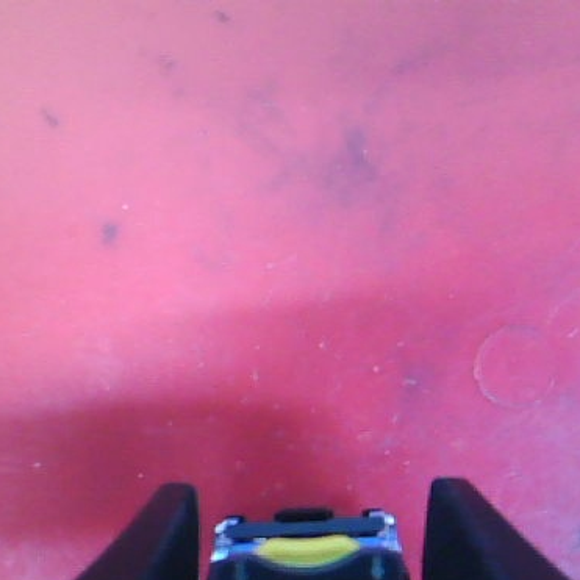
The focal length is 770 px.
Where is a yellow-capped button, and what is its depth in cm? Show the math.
Pixel: (315, 551)
Edges: (257, 554), (357, 549)
Apparent span = sqrt((357 - 257)^2 + (554 - 549)^2) = 100 px
Actual span: about 1.5 cm
Depth = focal length * actual span / apparent span = 770 * 1.5 / 100 = 11.6 cm
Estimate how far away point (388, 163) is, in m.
0.15
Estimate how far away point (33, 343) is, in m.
0.15
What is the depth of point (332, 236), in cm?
15.1
